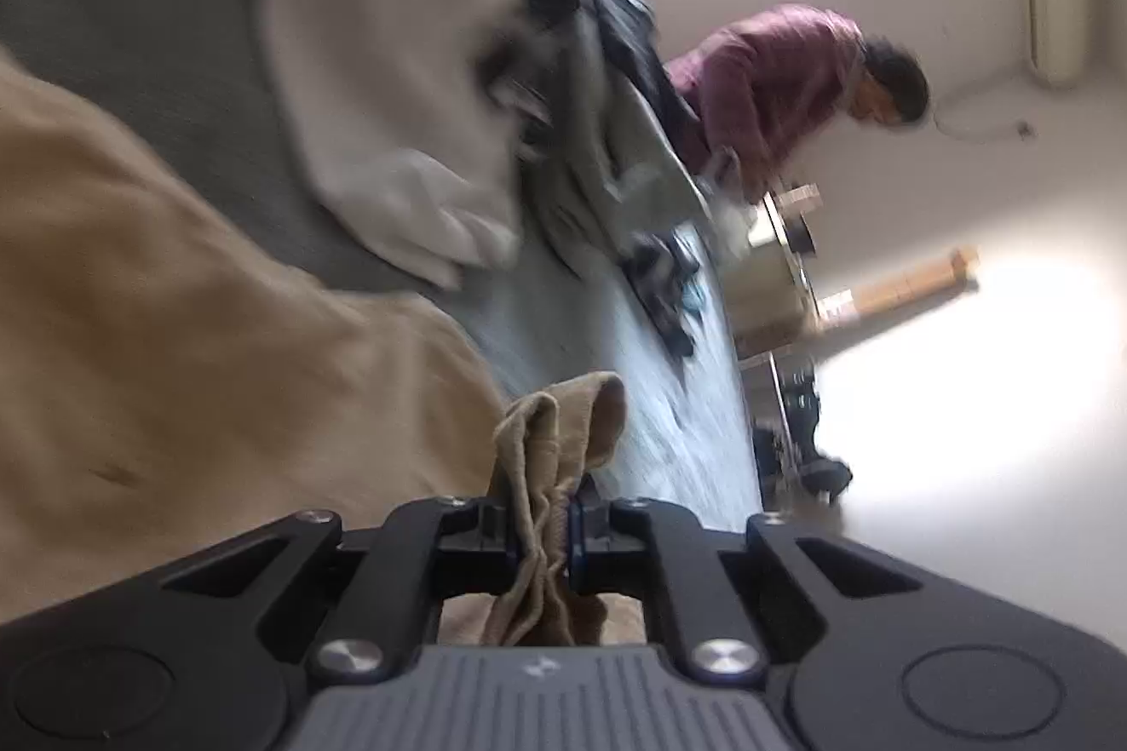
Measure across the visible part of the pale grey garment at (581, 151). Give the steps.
Physical span ≈ 10.7 cm
Opposite edges: (528, 183), (652, 111)
Apparent span = √((652 − 528)² + (183 − 111)²) = 143 px
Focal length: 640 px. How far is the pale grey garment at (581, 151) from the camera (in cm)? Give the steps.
Distance from the camera = focal length × physical span / apparent span = 640 × 10.7 / 143 = 47.9 cm
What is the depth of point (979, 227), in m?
2.000
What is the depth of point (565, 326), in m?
0.492
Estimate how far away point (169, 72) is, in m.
0.208
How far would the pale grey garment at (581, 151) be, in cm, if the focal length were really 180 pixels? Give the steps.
Distance from the camera = focal length × physical span / apparent span = 180 × 10.7 / 143 = 13.5 cm
